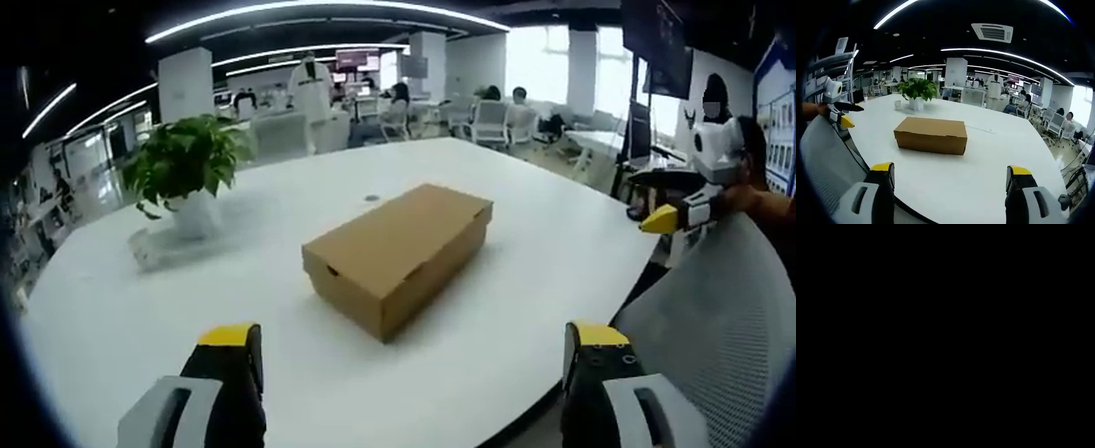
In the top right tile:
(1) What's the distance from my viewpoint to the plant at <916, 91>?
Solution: 75.9 cm.
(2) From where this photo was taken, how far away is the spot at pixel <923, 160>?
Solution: 34.7 cm.
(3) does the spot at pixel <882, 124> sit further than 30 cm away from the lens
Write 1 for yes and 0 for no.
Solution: 1
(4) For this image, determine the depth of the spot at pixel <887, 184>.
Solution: 6.1 cm.
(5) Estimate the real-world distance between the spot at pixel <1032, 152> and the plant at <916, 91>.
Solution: 93.6 cm.
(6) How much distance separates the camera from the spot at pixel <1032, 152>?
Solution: 39.5 cm.
